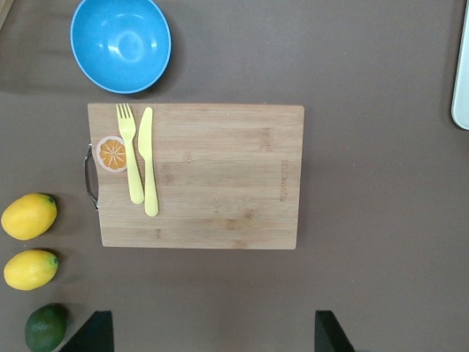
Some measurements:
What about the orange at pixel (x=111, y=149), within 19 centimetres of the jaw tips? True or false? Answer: false
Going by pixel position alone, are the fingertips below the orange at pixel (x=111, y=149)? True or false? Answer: true
